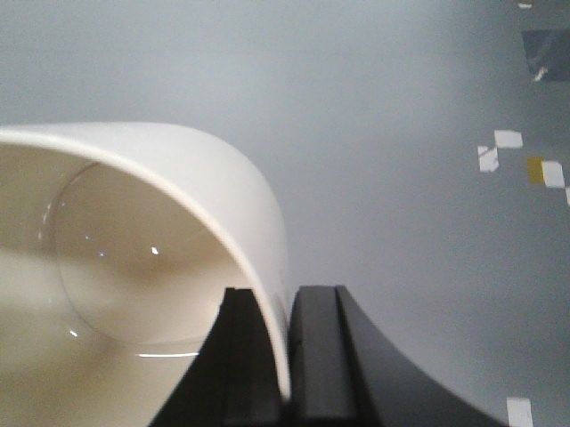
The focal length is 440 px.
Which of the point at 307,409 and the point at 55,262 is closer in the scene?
the point at 307,409

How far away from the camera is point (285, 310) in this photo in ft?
0.34

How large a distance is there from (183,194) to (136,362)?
125 millimetres

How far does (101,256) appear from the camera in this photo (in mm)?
182

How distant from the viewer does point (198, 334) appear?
17.9 centimetres

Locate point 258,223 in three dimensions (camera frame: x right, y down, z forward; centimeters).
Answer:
(-0.7, 0.6, 11.1)

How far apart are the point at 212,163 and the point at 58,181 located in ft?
0.27

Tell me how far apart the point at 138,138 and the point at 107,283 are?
103 mm

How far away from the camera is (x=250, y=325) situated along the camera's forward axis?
0.314 ft

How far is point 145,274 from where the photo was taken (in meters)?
0.18

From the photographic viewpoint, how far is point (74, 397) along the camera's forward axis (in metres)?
0.17

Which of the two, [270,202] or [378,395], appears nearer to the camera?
[378,395]

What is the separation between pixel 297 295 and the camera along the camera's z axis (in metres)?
0.11

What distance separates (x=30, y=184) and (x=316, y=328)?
0.12 meters

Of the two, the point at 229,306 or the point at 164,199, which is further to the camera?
the point at 164,199

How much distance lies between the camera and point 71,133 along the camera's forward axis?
0.09 metres

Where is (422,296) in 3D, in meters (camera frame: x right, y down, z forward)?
(0.342, 0.243, 1.097)

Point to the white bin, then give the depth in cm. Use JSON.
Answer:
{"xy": [143, 231], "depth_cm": 17.6}
